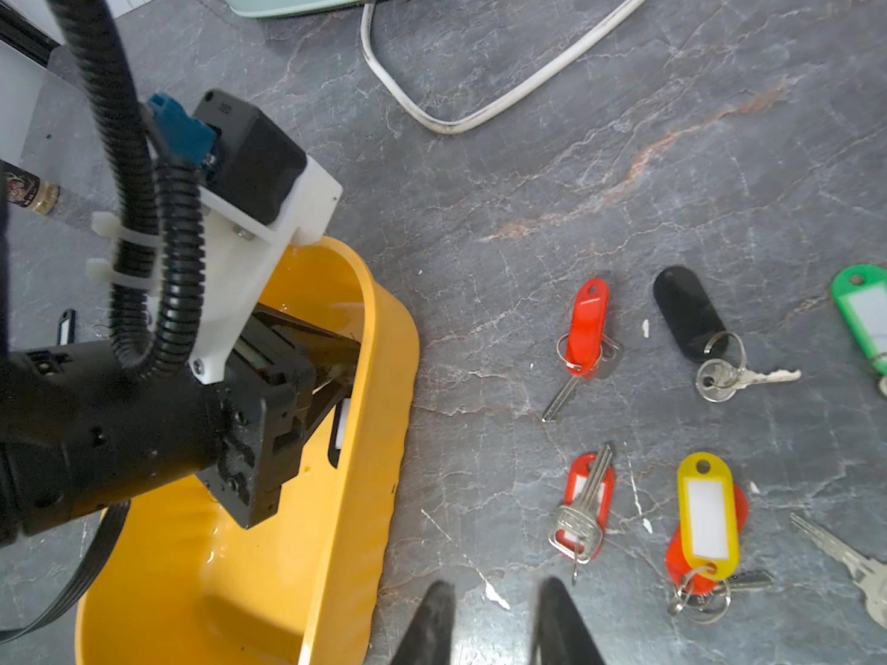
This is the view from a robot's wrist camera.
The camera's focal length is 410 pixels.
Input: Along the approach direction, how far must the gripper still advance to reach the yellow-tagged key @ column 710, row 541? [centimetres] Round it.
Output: 6 centimetres
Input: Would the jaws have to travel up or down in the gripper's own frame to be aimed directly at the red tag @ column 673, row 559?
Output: down
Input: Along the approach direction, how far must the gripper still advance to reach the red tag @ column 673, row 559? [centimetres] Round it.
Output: 6 centimetres
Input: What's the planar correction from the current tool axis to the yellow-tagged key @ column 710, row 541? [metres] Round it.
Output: 0.09 metres right, then 0.06 metres down
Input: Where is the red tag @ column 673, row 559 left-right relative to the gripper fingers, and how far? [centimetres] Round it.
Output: 8 centimetres right
